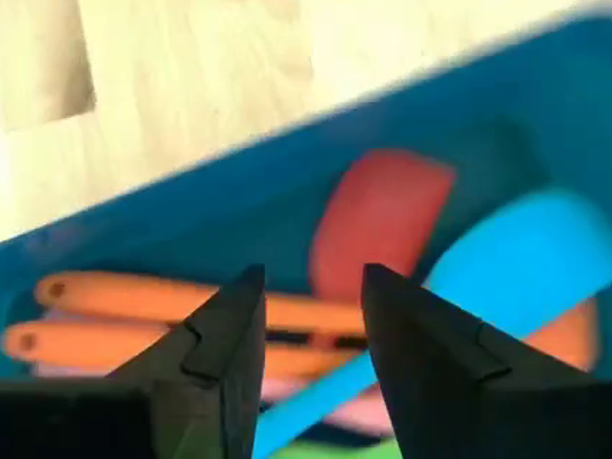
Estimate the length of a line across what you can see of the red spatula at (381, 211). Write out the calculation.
True size ≈ 6.0 cm
Edges: (342, 301), (408, 152)
Apparent size = sqrt((408 - 342)^2 + (301 - 152)^2) = 163 px
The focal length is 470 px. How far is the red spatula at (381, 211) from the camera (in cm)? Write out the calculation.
Depth = focal length * true size / apparent size = 470 * 6.0 / 163 = 17.3 cm
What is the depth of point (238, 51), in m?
0.191
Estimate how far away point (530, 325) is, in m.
0.147
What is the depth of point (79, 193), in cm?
19.7
